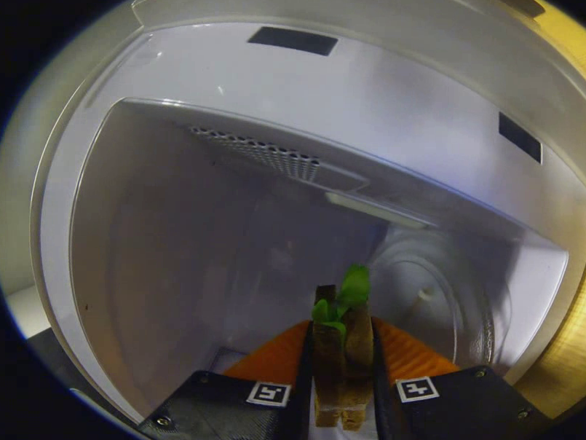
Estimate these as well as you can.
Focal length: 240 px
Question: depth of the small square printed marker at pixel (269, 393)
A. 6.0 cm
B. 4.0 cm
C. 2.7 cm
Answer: A.

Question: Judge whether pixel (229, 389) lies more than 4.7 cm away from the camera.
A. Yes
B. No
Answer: A.

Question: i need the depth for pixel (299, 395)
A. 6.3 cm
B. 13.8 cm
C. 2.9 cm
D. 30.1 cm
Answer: A.

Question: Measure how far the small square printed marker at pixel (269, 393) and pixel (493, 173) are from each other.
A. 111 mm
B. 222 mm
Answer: A.

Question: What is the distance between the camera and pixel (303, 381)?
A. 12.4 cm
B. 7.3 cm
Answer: B.

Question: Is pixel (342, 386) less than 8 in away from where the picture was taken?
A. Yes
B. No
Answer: A.

